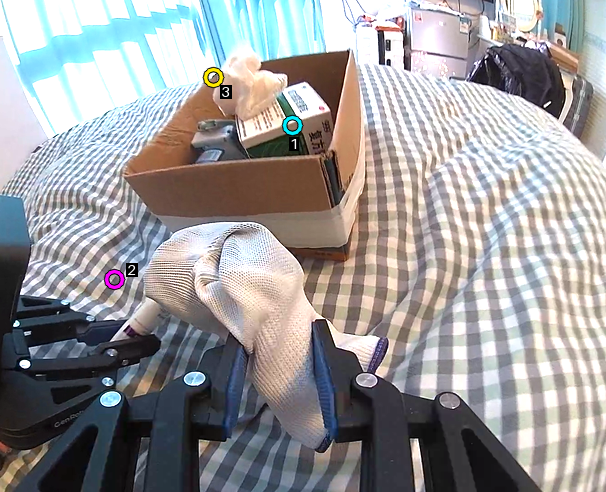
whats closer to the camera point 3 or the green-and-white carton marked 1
the green-and-white carton marked 1
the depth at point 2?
263 millimetres
